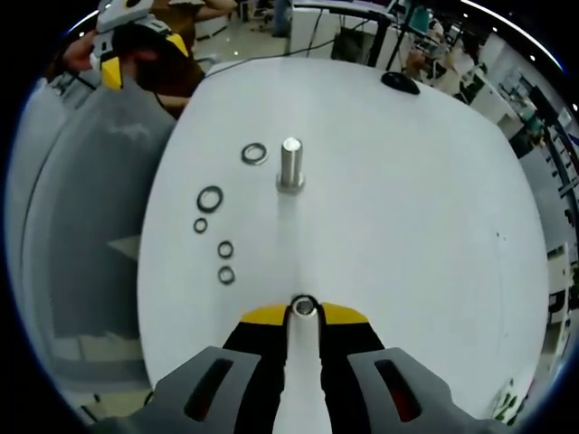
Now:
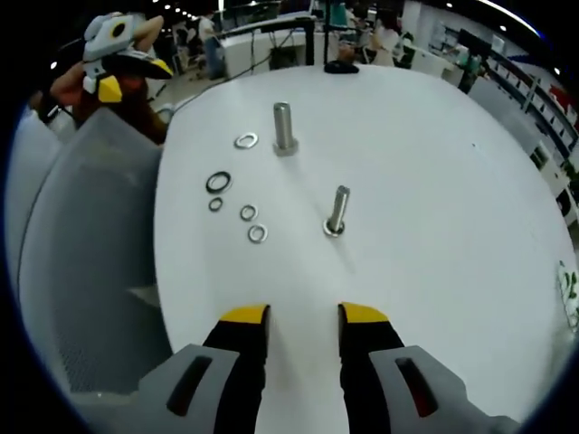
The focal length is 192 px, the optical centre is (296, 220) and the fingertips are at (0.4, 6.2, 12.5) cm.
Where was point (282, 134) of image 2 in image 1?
[288, 173]
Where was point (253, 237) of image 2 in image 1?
[223, 278]
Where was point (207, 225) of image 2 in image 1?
[187, 246]
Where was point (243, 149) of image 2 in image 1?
[249, 164]
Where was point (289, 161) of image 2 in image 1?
[289, 201]
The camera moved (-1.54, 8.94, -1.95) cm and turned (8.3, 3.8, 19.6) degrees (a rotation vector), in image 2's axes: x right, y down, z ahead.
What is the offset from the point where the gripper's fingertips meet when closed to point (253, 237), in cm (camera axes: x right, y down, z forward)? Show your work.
Match in image 1: (223, 278)
Lens distortion: too large to triangulate
Depth by eye: about 18.0 cm
Right of the camera = (x - centre x) * depth / focal length = (253 - 296) * 18.0 / 192 = -4.0 cm
Down from the camera = (y - centre y) * depth / focal length = (237 - 220) * 18.0 / 192 = 1.6 cm
Offset = (right, down, depth) - fingertips = (-4.0, 1.6, 18.0) - (0.4, 6.2, 12.5) = (-4.4, -4.6, 5.5) cm
If I closed now, would that point be between the fingertips? no
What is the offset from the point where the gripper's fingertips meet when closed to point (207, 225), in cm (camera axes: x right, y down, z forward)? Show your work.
Match in image 1: (187, 246)
Lens distortion: too large to triangulate
Depth by eye: about 19.0 cm
Right of the camera: about -9.5 cm
Down from the camera: about 0.6 cm
Offset = (right, down, depth) - fingertips = (-9.5, 0.6, 19.0) - (0.4, 6.2, 12.5) = (-9.9, -5.6, 6.5) cm
If I closed now, would that point be between the fingertips? no
